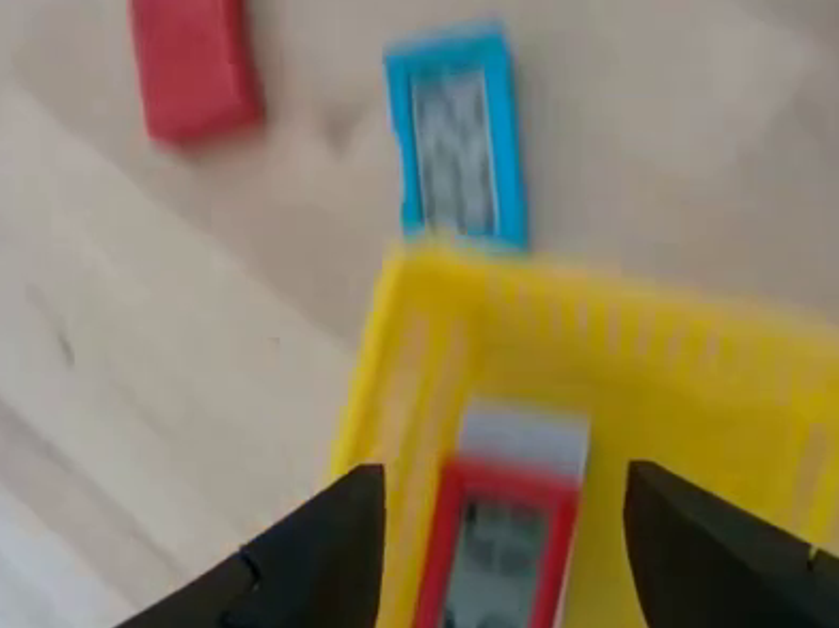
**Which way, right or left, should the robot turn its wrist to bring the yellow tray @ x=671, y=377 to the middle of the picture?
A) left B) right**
B

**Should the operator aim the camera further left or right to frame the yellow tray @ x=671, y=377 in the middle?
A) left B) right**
B

